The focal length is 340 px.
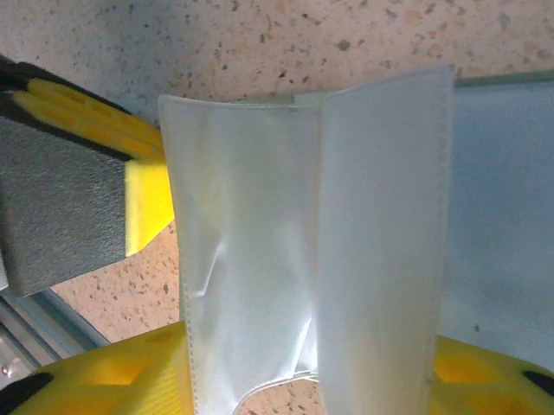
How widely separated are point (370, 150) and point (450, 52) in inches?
1.31

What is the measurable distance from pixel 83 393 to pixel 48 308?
9.87 inches

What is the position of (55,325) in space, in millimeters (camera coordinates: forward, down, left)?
(254, 87, 168)

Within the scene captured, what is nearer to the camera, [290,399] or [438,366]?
[438,366]

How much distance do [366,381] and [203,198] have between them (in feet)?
0.258

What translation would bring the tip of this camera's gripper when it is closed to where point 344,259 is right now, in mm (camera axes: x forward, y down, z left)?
(13, -19, -19)

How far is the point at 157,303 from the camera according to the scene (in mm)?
179

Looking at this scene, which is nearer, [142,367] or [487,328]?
[142,367]

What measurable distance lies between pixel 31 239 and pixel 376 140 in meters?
0.105

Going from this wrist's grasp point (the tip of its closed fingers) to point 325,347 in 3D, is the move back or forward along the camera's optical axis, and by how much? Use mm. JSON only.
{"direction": "forward", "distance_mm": 26}

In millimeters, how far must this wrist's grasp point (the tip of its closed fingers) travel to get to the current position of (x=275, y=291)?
32

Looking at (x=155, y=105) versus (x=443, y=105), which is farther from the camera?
(x=155, y=105)

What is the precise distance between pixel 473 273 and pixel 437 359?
39mm

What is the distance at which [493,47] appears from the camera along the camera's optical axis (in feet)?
0.284

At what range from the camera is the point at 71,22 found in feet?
0.570

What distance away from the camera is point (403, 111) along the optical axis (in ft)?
0.313

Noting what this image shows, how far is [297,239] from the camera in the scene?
0.388 ft

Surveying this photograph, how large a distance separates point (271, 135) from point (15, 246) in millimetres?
85

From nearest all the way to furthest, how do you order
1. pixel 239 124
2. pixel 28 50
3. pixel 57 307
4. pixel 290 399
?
pixel 239 124, pixel 290 399, pixel 28 50, pixel 57 307

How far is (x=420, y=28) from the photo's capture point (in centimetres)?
9.4

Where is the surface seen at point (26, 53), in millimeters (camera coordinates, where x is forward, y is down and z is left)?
(201, -95, 151)

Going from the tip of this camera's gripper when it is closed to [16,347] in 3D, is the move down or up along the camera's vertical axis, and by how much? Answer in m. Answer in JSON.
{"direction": "down", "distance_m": 0.085}

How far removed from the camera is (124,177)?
10.1 centimetres

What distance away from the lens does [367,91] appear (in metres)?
0.103

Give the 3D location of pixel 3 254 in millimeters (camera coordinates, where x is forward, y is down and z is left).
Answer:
(97, 13, 80)

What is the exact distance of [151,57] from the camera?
0.489ft

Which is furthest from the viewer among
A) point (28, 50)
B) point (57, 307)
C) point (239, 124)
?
point (57, 307)
